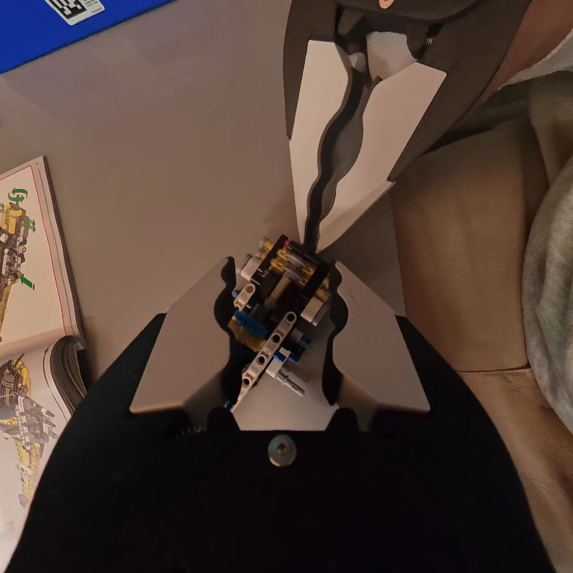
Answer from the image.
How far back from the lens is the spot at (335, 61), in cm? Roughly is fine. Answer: 11 cm.
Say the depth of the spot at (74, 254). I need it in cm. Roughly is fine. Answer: 23 cm.
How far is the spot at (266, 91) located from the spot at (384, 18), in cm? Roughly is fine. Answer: 14 cm.
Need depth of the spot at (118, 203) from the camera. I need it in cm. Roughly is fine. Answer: 22 cm.
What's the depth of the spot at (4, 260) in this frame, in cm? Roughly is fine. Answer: 24 cm.
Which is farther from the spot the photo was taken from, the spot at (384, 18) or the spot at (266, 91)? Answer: The spot at (266, 91).
